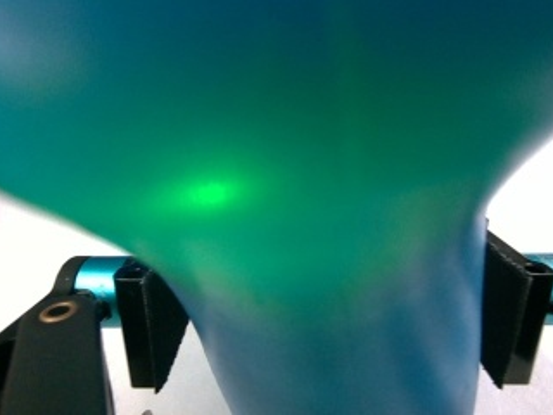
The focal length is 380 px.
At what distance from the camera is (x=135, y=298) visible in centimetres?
7.5

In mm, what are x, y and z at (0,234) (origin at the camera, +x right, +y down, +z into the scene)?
(-189, 18, 254)

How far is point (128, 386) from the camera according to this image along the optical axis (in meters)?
0.156

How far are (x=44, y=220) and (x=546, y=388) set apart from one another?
0.286 meters

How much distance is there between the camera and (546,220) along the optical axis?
17.2cm

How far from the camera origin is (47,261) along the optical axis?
0.731 feet

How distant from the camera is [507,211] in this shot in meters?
0.181

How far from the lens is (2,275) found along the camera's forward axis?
222 millimetres

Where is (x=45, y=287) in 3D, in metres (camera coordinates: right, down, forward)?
(-0.129, 0.045, 0.207)

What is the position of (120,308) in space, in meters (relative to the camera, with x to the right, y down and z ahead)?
(-0.032, 0.021, 0.076)

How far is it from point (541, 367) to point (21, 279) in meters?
0.256

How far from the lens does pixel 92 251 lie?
0.725 ft

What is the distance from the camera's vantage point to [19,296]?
20.6cm

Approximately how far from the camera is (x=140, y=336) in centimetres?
7.8
